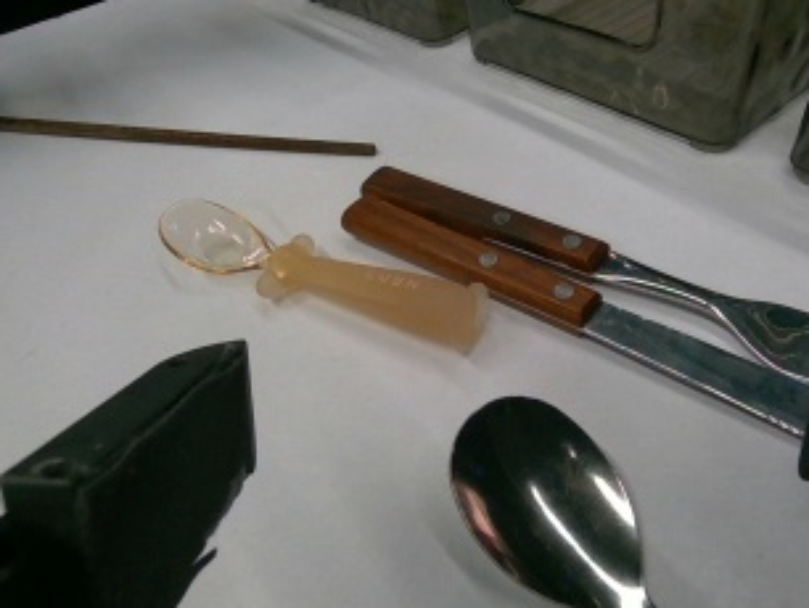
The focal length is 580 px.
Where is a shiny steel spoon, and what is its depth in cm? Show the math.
Position in the image: (548, 508)
Opposite edges: (513, 575), (623, 484)
Apparent size = √((623 − 513)² + (575 − 484)²) = 143 px
True size ≈ 3.2 cm
Depth = focal length × true size / apparent size = 580 × 3.2 / 143 = 13.0 cm
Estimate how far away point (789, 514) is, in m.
0.13
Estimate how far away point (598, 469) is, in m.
0.13
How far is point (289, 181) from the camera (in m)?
0.24
